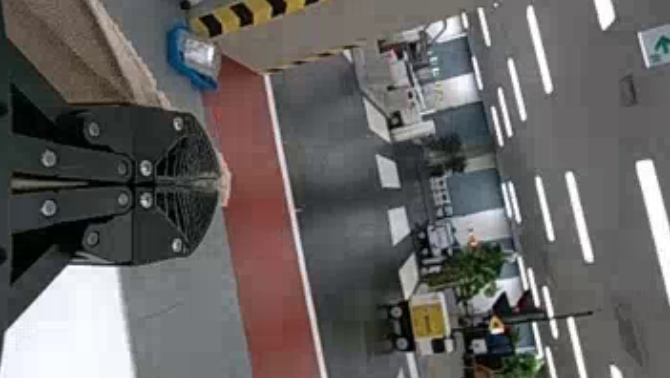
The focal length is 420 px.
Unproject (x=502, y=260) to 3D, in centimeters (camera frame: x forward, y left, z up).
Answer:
(878.0, -363.6, -154.9)

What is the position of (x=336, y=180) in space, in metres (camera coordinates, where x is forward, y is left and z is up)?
(4.330, -0.027, 0.090)

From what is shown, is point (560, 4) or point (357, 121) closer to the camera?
point (560, 4)

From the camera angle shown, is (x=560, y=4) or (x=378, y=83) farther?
(x=378, y=83)

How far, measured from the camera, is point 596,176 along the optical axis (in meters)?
4.522

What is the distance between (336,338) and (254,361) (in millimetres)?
1296

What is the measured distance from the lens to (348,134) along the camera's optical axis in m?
5.149

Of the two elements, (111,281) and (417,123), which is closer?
(111,281)

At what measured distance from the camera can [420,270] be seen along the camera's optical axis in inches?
338.20

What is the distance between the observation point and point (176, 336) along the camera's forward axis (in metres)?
1.724

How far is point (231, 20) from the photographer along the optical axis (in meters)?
2.167

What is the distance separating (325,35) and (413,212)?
6.999 metres

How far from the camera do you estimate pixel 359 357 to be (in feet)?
12.504

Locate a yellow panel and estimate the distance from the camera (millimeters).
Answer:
(430, 319), 4900 millimeters

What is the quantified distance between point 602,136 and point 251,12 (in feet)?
12.325

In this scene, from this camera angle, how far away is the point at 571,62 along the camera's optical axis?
14.921 feet

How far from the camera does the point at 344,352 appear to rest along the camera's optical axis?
349.7 cm

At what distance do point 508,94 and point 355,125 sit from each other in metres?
4.987
